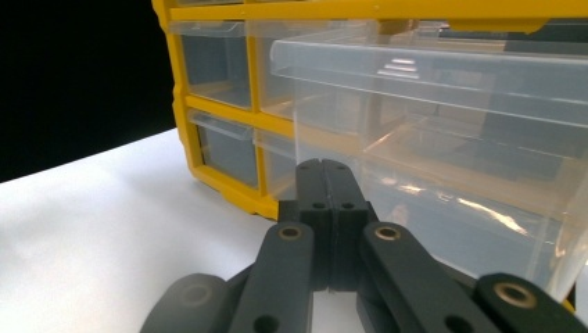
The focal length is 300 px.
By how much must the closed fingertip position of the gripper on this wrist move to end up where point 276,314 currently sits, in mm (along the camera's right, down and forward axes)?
(-12, 18, -63)

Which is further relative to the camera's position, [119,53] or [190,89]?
[119,53]

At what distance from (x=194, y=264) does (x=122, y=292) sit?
0.200ft

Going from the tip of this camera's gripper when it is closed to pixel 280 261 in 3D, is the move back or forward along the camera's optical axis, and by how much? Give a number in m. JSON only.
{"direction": "back", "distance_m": 0.049}

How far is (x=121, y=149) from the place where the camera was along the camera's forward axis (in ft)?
1.73

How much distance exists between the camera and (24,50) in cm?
63.5

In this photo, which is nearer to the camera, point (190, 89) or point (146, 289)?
point (146, 289)

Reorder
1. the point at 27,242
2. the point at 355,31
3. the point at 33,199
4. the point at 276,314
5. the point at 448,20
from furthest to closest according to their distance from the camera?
the point at 33,199 → the point at 27,242 → the point at 355,31 → the point at 448,20 → the point at 276,314

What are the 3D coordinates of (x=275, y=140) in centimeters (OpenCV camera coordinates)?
(-1.7, -2.3, 27.9)

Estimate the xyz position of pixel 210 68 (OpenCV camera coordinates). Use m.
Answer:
(-0.089, -0.103, 0.320)

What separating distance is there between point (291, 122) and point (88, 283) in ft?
0.75

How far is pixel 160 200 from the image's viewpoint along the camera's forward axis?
0.38 meters

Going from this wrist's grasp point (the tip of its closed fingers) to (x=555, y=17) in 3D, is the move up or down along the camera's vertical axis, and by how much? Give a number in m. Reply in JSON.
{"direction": "up", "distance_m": 0.071}

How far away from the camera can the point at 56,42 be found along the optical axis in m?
0.67

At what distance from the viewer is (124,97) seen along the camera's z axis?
79.6 centimetres

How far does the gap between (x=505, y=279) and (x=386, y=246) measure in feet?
0.07

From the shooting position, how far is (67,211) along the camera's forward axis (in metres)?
0.36

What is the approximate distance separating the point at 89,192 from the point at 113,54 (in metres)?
0.50

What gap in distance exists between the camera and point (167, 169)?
1.483ft

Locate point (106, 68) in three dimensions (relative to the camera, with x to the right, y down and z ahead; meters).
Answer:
(-0.468, -0.243, 0.747)

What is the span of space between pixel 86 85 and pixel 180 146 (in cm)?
39.8

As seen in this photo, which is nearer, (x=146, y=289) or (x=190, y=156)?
(x=146, y=289)

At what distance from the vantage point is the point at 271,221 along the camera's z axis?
0.33 meters

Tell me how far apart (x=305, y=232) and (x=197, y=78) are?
0.31 metres

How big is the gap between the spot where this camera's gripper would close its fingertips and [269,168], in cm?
20.7

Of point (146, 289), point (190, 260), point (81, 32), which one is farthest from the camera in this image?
point (81, 32)

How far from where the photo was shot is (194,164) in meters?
0.40
